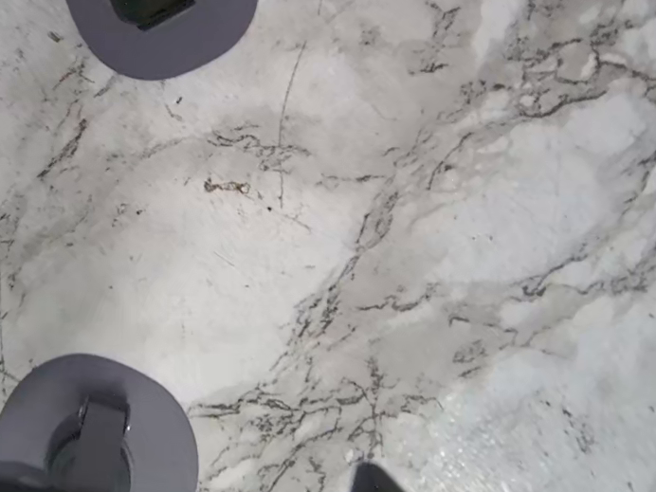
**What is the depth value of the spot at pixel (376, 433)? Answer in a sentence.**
The spot at pixel (376, 433) appears at a camera distance of 29.2 cm.

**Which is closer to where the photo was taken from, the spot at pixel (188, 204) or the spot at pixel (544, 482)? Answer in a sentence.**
Between the spot at pixel (188, 204) and the spot at pixel (544, 482), the one that comes first in depth is the spot at pixel (188, 204).

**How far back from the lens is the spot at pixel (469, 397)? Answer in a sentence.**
The picture puts the spot at pixel (469, 397) at a depth of 30.4 cm.

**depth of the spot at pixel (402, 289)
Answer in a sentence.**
In camera coordinates, the spot at pixel (402, 289) has a depth of 29.6 cm.

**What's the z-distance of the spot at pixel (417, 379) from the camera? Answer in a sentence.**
Measured from the camera, the spot at pixel (417, 379) is 29.7 cm away.

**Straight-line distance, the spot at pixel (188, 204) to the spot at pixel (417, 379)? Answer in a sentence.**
The actual distance between the spot at pixel (188, 204) and the spot at pixel (417, 379) is close to 11.5 cm.

